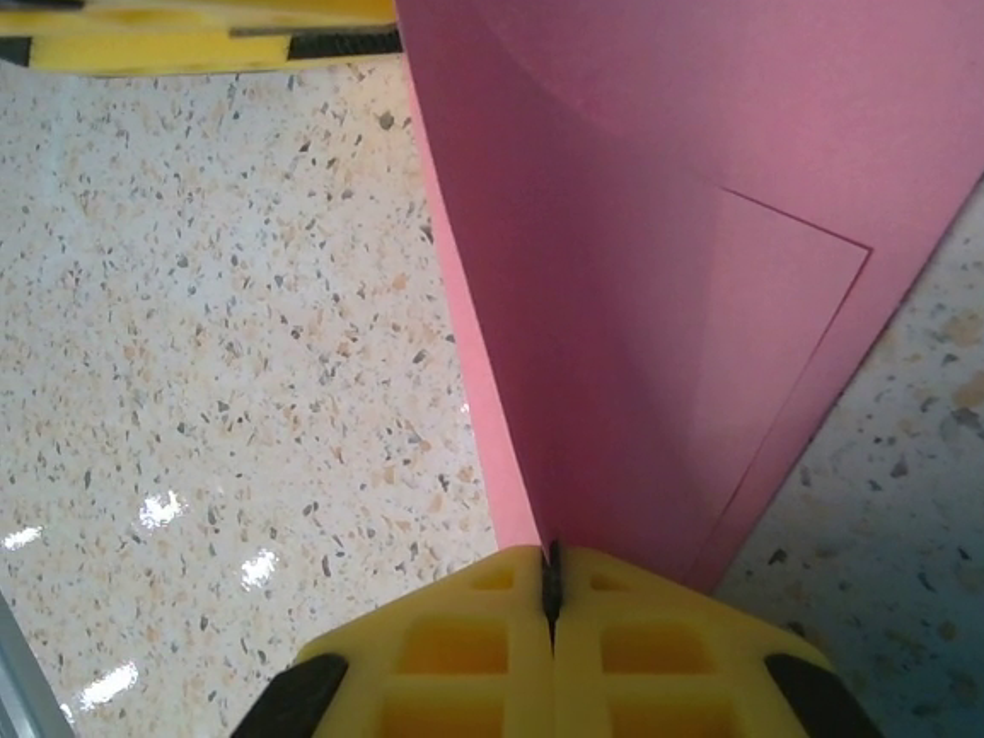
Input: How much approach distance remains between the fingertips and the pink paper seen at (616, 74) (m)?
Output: 0.036 m
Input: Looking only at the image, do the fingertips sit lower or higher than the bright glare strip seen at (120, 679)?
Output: Higher
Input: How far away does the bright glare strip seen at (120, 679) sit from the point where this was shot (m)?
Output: 0.172 m
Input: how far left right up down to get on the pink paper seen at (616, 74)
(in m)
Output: Right 0.009 m and up 0.063 m
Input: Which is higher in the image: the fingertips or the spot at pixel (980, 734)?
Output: The fingertips
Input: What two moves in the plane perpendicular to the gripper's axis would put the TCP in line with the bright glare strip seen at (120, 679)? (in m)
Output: Left 0.112 m and down 0.084 m
